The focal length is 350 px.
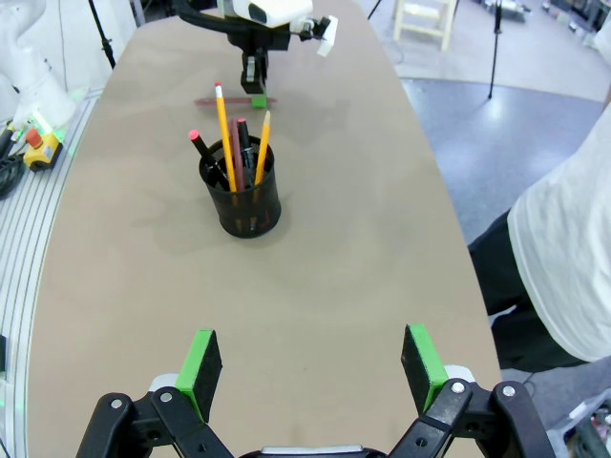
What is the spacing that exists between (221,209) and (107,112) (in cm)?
40.1

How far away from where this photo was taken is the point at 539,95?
2.080 meters

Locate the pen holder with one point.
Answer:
(243, 196)

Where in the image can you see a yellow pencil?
[225, 135]

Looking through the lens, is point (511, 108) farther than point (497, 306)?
Yes

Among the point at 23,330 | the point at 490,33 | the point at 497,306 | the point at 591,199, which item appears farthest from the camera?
the point at 490,33

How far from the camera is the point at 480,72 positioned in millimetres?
2159

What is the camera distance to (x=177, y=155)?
50.4cm

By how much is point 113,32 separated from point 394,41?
77.79 inches

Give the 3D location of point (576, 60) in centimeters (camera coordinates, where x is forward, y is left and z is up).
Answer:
(248.2, -285.0, 186.5)

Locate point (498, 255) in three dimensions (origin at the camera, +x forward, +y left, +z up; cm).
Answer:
(61.2, -38.1, -3.5)

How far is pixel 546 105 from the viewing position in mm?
2029

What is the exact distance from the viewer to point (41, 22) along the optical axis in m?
0.699

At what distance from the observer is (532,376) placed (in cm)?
114.6

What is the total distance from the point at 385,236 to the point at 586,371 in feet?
4.963

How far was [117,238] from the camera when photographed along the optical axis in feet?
1.425

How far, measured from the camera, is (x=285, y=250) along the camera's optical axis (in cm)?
42.4

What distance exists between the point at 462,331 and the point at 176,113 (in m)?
0.557

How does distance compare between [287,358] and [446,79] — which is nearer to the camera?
[287,358]
